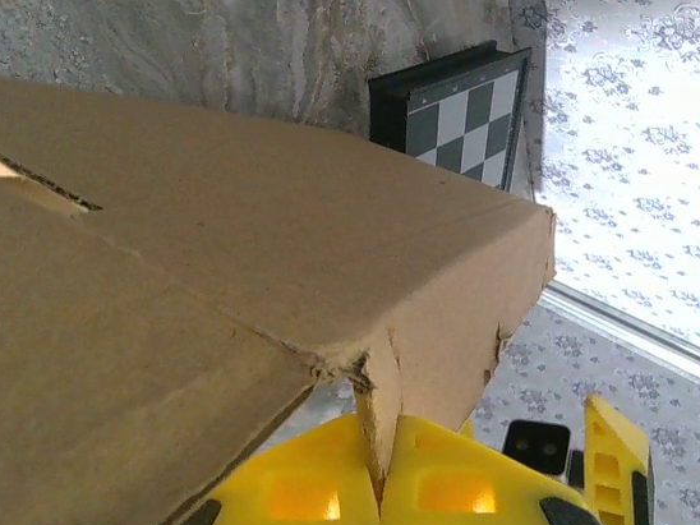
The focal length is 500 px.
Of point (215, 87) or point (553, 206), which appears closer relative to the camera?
point (215, 87)

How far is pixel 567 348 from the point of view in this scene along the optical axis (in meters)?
0.86

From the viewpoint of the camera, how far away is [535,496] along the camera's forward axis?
0.06 meters

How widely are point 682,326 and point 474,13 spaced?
0.59 meters

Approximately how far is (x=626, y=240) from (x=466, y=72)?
0.40m

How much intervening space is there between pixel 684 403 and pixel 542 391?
0.21 m

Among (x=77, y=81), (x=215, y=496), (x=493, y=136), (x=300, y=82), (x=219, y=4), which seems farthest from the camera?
(x=493, y=136)

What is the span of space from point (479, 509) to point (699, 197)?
585 millimetres

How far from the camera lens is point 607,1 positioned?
41.7 cm

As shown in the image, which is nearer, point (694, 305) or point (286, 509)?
point (286, 509)

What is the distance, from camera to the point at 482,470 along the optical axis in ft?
0.23

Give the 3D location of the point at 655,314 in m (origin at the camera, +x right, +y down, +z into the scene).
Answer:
(0.479, 0.082, 0.763)

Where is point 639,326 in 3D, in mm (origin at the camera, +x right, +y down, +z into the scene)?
(478, 106, 807)

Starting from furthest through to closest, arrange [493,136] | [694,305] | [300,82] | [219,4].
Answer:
[694,305]
[493,136]
[300,82]
[219,4]

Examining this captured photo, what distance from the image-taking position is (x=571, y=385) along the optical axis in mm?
826

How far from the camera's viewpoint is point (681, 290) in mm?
672

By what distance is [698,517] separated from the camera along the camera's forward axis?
67.5cm

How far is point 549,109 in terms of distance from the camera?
0.56m

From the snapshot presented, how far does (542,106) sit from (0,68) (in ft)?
1.70

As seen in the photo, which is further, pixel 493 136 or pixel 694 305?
pixel 694 305

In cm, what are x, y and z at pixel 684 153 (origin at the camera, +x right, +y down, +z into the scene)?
(33.9, -11.0, 48.9)

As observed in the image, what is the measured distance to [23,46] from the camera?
0.764 ft

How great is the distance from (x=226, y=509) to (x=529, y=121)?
0.63 metres
